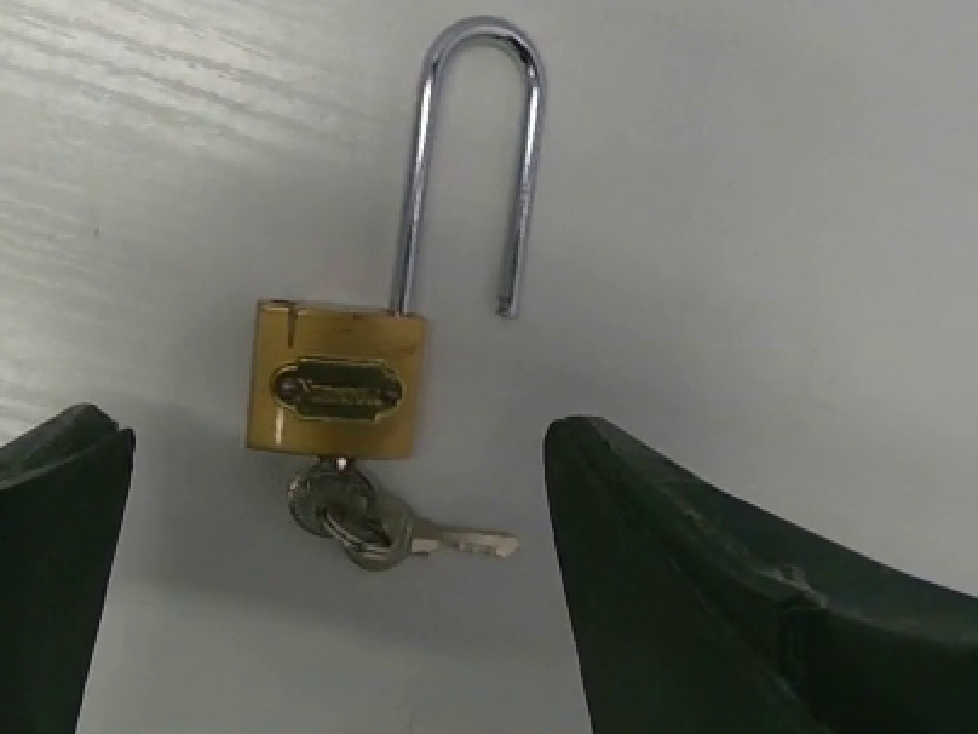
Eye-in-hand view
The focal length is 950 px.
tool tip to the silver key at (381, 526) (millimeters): 37
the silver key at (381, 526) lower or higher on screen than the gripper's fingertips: lower
